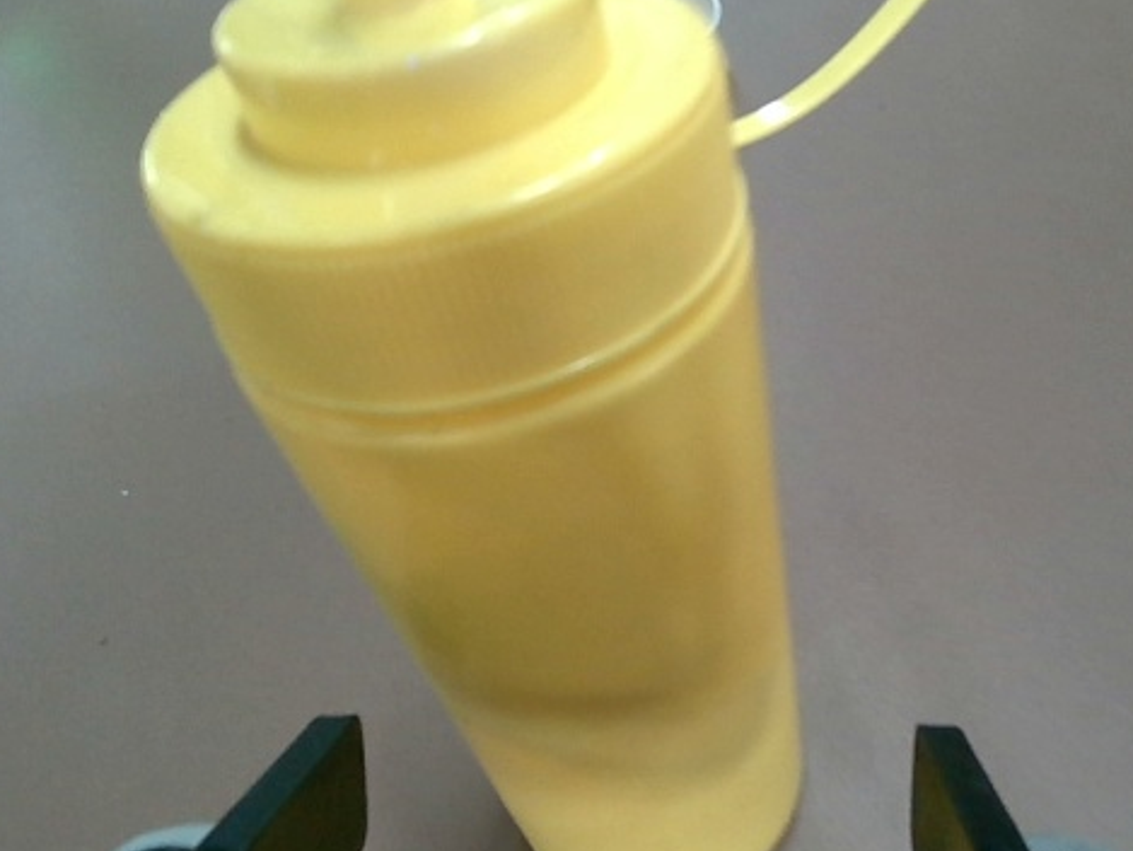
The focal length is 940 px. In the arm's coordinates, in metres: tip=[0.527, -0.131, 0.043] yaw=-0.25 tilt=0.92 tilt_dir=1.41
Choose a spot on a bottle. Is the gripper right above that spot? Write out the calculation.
Bottle: pixel (448, 189)
Spot straight below the gripper: (647, 745)
Gap right in the image ≈ 0.002 m
Gap up in the image ≈ -0.005 m (measured in the arm's xy plane; from this camera angle, the point appears above the landing spot)
Image right, in the arm's axes = (cos(yaw), sin(yaw)) = (cos(-0.25), sin(-0.25)) = (0.969, -0.247)
Image up, in the arm's axes = (-sin(yaw), cos(yaw)) = (0.247, 0.969)
Move = gap right × image right + gap up × image up = 0.002 × (0.969, -0.247) + (-0.005) × (0.247, 0.969) = (0.001, -0.005) m
New position = tip + move = (0.527, -0.131) + (0.001, -0.005) = (0.528, -0.136) m
Length of the move = √(0.001² + (-0.005)²) = 0.005 m
Lined up (within 0.02 m)? 0.005 < 0.02, so yes
